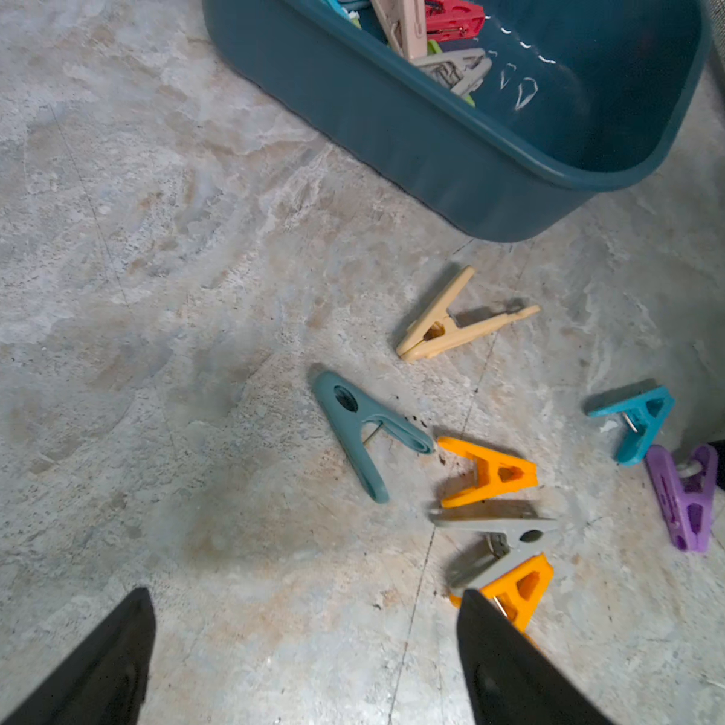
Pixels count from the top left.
If a tool sits on the right side of the orange pin @ (504,474) in the camera's view and pushes it sideways, will the orange pin @ (504,474) move away from the gripper?
Answer:
no
Should a rope on the orange pin @ (504,474) be pulled leftwards to centre it in the frame?
Answer:
yes
